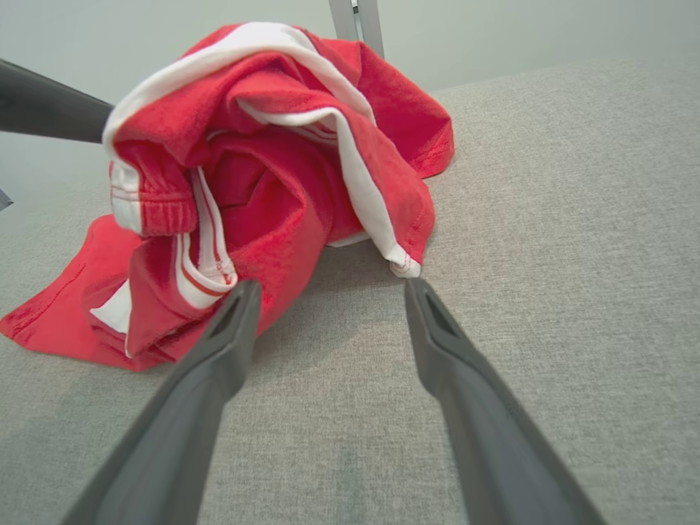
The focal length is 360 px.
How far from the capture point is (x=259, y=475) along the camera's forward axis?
0.17 metres

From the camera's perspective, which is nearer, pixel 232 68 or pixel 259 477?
pixel 232 68

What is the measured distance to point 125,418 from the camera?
0.20 m

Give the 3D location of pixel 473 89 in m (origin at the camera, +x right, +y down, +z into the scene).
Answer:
(0.130, -0.183, 0.389)

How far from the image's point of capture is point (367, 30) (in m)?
0.62

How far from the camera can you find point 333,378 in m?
0.19

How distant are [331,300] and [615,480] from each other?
0.491ft

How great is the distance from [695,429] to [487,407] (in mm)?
138

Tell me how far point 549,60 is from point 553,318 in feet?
2.08

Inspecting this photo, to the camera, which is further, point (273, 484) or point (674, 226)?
point (674, 226)

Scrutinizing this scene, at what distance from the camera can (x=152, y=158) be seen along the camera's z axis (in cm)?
13.4

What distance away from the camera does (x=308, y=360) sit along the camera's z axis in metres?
0.20

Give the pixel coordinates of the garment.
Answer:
(268, 181)

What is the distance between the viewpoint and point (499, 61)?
64.5 cm

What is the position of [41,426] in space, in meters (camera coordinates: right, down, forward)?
(-0.194, 0.104, 0.207)

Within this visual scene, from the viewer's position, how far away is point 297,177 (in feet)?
0.50

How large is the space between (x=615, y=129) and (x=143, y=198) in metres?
0.32

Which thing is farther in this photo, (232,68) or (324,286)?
(324,286)
